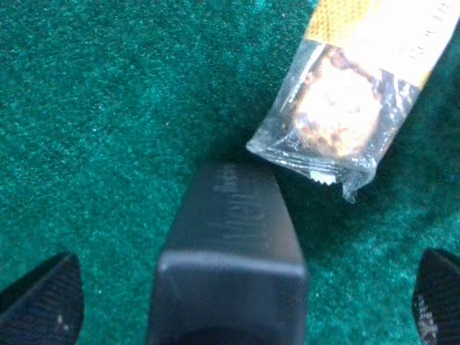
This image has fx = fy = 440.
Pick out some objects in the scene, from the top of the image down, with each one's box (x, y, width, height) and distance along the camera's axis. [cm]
wrapped snack bar: [247, 0, 213, 202], 15.4 cm
black plastic box: [147, 163, 161, 181], 9.4 cm

